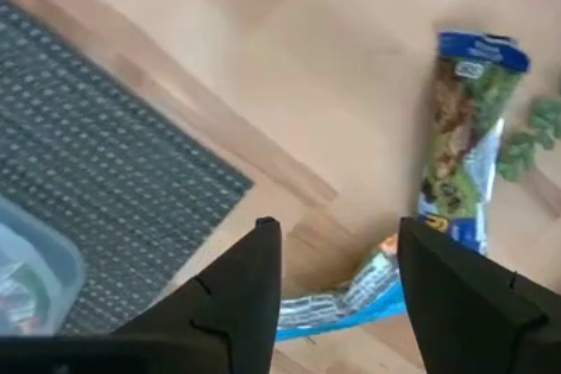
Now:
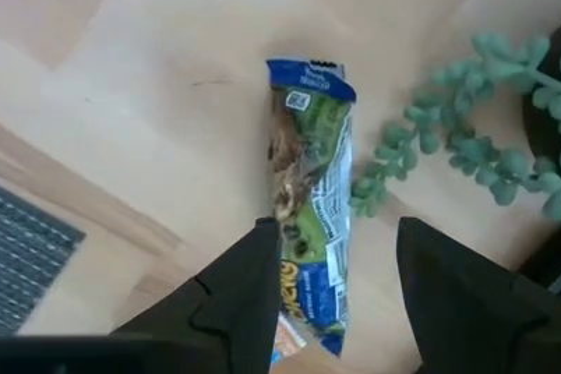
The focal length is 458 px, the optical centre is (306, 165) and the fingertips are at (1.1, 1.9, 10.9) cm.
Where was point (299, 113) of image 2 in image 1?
[471, 81]
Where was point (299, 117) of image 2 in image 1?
[470, 85]
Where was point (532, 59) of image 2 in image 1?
out of view
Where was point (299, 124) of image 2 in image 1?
[470, 90]
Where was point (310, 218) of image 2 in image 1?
[464, 178]
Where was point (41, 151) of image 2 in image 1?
[229, 105]
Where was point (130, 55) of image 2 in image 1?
[317, 24]
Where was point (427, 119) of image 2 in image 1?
out of view
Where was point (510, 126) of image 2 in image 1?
out of view
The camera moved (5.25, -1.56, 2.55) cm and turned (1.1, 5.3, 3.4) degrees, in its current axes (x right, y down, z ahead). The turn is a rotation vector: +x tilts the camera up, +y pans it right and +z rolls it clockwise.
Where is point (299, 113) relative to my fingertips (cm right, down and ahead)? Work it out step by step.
In image 1: (471, 81)
Lens distortion: small
Without the rotation = (471, 81) rotated by (-1.1, -5.3, -3.4) degrees = (419, 84)
Disparity in x = 419 - 299 = 120 px
Pixels from centre = 419 - 306 = 113 px
Depth = (focal length * move right - pixels from centre * move ahead) / disparity = (458 * 5.25 - 113 * 2.55) / 120 = (2404.5 - 288.15) / 120 = 2116.35 / 120 = 17.6 cm
Right of the camera = (x - centre x) * depth / focal length = (299 - 306) * 17.6 / 458 = -0.3 cm
Down from the camera = (y - centre y) * depth / focal length = (113 - 165) * 17.6 / 458 = -2.0 cm
Offset = (right, down, depth) - fingertips = (-0.3, -2.0, 17.6) - (1.1, 1.9, 10.9) = (-1.4, -3.9, 6.7) cm
Is that point where the fingertips would close? no
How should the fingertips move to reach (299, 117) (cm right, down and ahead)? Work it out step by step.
In image 1: (470, 85)
Lens distortion: small
Without the rotation = (470, 85) rotated by (-1.1, -5.3, -3.4) degrees = (419, 88)
Disparity in x = 419 - 299 = 120 px
Pixels from centre = 419 - 306 = 113 px
Depth = (focal length * move right - pixels from centre * move ahead) / disparity = (458 * 5.25 - 113 * 2.55) / 120 = (2404.5 - 288.15) / 120 = 2116.35 / 120 = 17.6 cm
Right of the camera = (x - centre x) * depth / focal length = (299 - 306) * 17.6 / 458 = -0.3 cm
Down from the camera = (y - centre y) * depth / focal length = (117 - 165) * 17.6 / 458 = -1.8 cm
Offset = (right, down, depth) - fingertips = (-0.3, -1.8, 17.6) - (1.1, 1.9, 10.9) = (-1.4, -3.7, 6.7) cm
Is that point where the fingertips would close? no
